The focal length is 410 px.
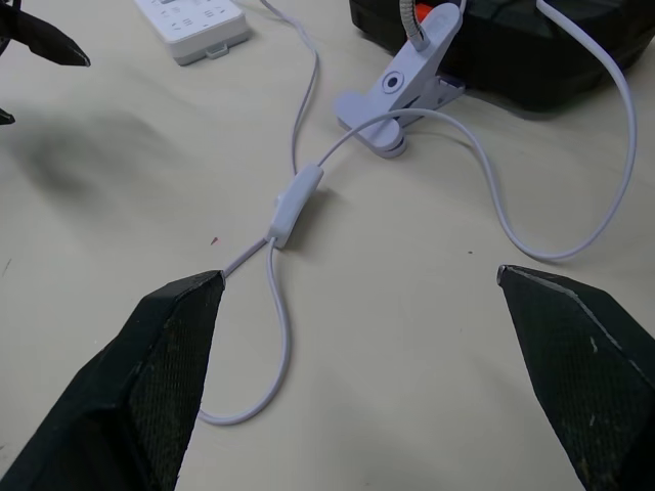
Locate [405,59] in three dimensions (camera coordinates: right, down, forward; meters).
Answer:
(0.062, -0.136, 0.295)

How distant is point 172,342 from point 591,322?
2.82 inches

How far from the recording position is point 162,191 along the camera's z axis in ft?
1.005

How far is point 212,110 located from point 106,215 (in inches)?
5.28

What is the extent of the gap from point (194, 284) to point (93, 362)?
27 millimetres

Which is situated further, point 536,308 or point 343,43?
point 343,43

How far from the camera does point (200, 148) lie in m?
0.333

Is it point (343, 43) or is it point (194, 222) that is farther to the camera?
point (343, 43)

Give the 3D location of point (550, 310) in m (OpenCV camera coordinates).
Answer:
(0.045, 0.013, 0.080)

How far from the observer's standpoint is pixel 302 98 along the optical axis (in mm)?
359

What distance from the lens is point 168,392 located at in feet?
0.221

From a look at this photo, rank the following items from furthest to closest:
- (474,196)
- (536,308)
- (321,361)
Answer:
(474,196) → (321,361) → (536,308)

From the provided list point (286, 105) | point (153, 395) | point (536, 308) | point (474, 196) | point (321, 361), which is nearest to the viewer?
point (153, 395)

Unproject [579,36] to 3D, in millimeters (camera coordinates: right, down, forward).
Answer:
(156, -127, 241)

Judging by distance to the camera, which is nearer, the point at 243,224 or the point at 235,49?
the point at 243,224

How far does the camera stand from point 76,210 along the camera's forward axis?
0.996ft

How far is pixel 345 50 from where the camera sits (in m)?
0.398

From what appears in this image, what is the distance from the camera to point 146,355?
0.203 feet

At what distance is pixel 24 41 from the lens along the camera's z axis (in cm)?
29.5

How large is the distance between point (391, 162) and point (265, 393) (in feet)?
0.607

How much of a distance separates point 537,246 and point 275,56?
30.8 cm

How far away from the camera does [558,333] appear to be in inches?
3.01
